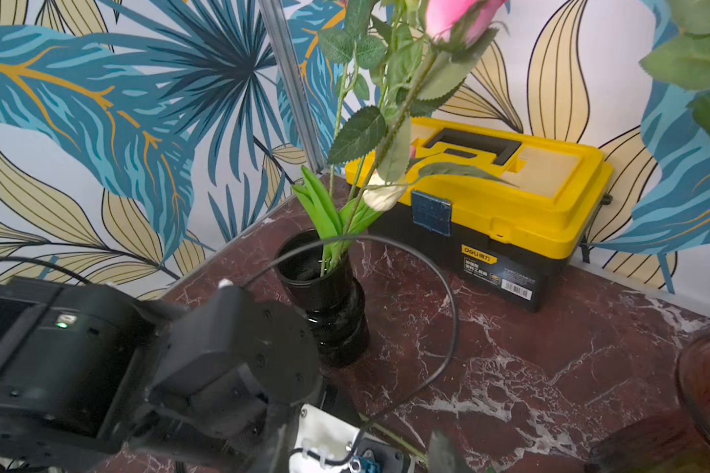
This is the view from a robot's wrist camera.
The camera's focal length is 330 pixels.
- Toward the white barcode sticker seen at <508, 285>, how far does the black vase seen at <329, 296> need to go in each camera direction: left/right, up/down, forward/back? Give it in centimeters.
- right 25.6 cm, up 0.4 cm, forward 8.7 cm
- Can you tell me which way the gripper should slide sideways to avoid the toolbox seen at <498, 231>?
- left
